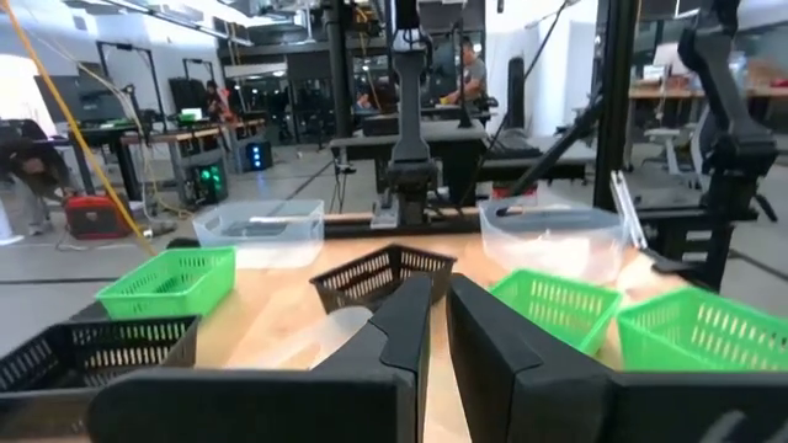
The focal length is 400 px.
the green basket @ (570, 307) left or right of hand	right
fingertip distance (the black basket @ (362, 282)) (m)	0.429
tool tip to the green basket @ (570, 307) along axis (m)	0.270
